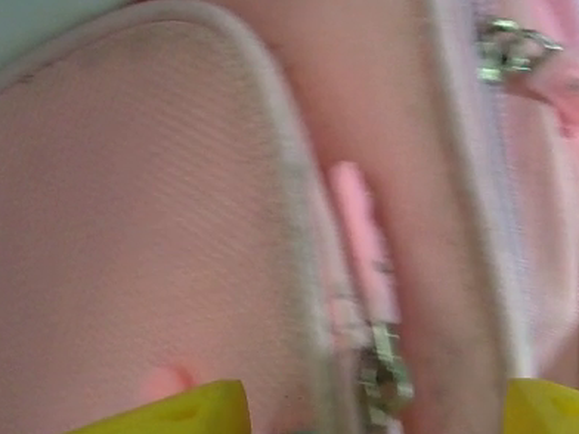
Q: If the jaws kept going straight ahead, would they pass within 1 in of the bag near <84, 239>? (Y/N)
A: N.
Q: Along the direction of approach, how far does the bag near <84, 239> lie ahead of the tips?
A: Looks like 40 mm.
